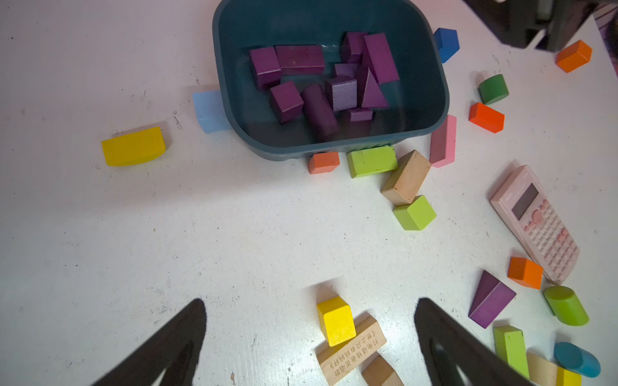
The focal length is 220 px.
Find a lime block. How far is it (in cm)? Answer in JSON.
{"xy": [371, 161], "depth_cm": 26.6}
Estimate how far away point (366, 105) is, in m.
0.262
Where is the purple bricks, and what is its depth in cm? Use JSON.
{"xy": [341, 92], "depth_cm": 24.6}
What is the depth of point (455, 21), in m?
0.353
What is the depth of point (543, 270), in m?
0.302
